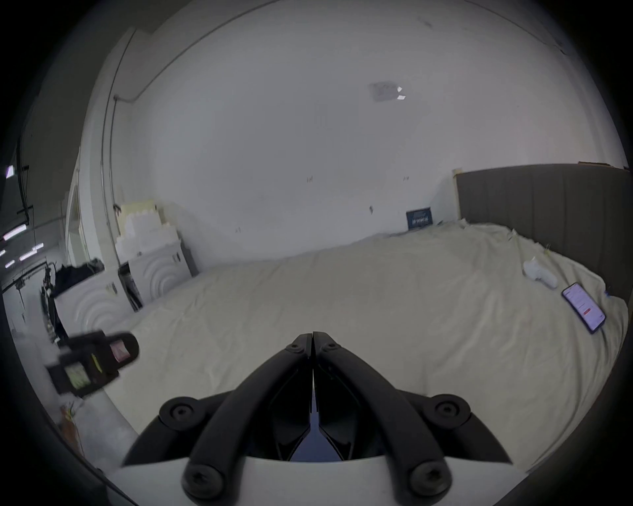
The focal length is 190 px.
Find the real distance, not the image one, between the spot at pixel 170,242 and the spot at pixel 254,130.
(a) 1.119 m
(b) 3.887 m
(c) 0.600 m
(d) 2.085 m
(a) 1.119 m
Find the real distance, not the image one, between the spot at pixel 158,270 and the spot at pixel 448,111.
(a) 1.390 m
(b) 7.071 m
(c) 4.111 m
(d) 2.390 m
(d) 2.390 m
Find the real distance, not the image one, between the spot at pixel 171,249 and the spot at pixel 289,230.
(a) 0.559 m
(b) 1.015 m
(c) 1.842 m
(b) 1.015 m
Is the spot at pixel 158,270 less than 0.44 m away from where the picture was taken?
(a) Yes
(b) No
(b) No
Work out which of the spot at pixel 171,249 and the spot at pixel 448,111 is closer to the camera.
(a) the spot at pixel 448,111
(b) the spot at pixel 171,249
(a) the spot at pixel 448,111
